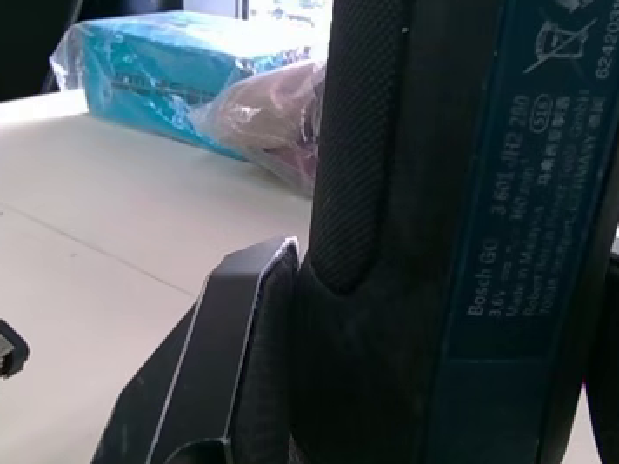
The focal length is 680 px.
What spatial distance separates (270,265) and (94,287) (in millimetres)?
306

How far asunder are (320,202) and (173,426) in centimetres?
2.9

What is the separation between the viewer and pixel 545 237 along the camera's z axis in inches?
2.65

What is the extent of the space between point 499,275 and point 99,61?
0.620m

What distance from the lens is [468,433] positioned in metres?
0.076

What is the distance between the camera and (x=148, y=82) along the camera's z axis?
0.594m

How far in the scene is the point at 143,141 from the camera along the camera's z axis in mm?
566

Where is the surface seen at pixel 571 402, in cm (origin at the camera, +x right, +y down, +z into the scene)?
(3.1, 2.0, 7.8)

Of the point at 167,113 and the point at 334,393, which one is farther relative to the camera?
the point at 167,113

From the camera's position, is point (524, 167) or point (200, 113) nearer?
point (524, 167)

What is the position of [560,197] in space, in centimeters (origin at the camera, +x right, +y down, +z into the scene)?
(2.5, -0.3, 6.6)

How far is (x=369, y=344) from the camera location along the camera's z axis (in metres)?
0.075

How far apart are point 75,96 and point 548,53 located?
681 mm

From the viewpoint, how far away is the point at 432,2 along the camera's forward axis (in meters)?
0.062

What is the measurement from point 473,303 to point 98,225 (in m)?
0.392

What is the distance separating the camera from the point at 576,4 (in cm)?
6.0

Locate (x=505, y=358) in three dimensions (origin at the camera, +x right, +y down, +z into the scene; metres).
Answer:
(0.021, 0.014, 0.073)

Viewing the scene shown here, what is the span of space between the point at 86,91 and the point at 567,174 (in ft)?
2.101

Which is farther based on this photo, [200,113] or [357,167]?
[200,113]

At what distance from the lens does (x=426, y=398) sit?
74mm

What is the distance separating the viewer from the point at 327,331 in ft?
0.256
